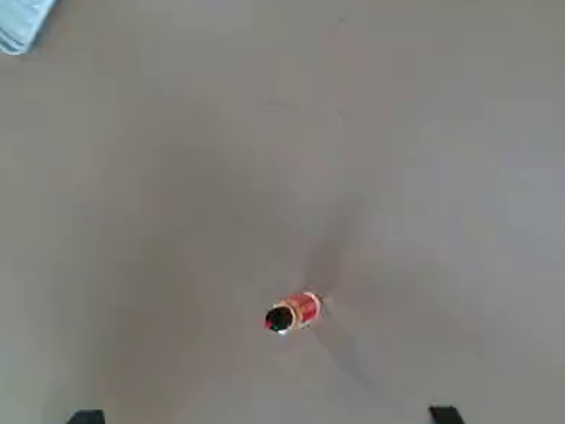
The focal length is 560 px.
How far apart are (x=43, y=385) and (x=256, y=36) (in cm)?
52.1

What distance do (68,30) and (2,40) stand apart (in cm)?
10.3

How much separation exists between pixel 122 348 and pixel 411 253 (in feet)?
1.228

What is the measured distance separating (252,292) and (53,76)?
15.39 inches

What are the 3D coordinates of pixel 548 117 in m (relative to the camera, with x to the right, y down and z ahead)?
(0.263, -0.094, 0.539)

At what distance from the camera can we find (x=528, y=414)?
537mm

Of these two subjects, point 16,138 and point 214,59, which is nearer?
point 214,59

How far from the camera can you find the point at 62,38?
736 mm

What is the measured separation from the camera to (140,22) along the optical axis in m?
0.699

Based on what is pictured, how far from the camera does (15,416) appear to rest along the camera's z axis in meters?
0.745

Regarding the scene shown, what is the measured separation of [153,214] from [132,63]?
0.191 metres

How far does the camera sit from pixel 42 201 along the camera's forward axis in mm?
741

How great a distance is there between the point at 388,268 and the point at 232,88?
27.5 centimetres

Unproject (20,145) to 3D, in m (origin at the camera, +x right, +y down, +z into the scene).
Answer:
(-0.349, -0.088, 0.754)

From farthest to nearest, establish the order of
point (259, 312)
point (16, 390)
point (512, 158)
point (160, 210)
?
1. point (16, 390)
2. point (160, 210)
3. point (259, 312)
4. point (512, 158)

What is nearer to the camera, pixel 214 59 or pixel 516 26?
pixel 516 26

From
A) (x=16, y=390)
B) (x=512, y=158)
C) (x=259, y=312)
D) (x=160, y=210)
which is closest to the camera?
(x=512, y=158)

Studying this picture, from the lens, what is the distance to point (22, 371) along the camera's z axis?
0.743 metres

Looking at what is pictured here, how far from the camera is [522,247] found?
54.4 cm

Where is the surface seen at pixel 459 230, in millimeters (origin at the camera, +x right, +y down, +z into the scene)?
(181, 19, 565)

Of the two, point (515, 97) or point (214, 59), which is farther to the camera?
point (214, 59)

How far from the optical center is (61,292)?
727 mm

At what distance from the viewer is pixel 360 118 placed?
604mm
